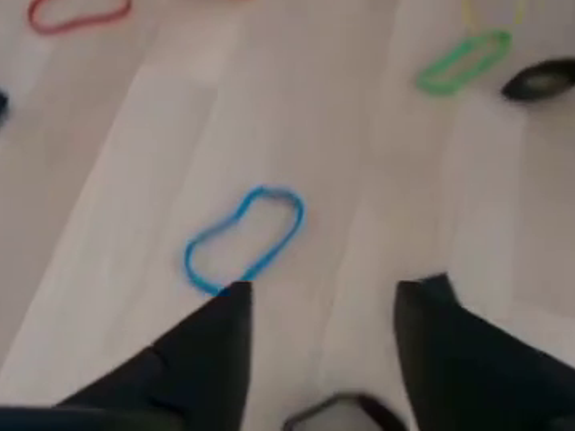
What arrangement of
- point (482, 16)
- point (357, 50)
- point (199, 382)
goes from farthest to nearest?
point (482, 16), point (357, 50), point (199, 382)

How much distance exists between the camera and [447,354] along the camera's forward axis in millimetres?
81

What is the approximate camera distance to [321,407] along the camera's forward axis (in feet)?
0.79

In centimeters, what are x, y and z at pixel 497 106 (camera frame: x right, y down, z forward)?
(13.2, -6.9, 33.4)

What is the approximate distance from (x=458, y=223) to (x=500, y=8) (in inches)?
6.79

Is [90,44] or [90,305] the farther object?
[90,44]

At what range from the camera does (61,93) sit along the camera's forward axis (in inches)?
11.05

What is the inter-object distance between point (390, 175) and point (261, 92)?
3.51 inches

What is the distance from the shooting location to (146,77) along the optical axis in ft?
0.97

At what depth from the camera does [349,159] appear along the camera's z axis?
0.30 m

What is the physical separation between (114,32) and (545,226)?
0.28m

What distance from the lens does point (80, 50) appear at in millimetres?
293

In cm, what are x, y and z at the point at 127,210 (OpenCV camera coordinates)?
(-8.3, -0.2, 26.3)

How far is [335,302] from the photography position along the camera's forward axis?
266mm

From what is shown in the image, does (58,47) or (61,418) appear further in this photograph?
(58,47)

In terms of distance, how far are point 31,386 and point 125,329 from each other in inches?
1.86

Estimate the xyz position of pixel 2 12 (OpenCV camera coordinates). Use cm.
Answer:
(-16.7, -11.9, 29.3)

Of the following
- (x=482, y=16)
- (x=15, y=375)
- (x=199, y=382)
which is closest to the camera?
(x=199, y=382)

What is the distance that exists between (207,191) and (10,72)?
13.0 cm

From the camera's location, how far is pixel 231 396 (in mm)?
82

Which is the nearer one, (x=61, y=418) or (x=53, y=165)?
(x=61, y=418)

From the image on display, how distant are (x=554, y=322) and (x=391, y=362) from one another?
0.318 ft

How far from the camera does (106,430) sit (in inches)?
1.49
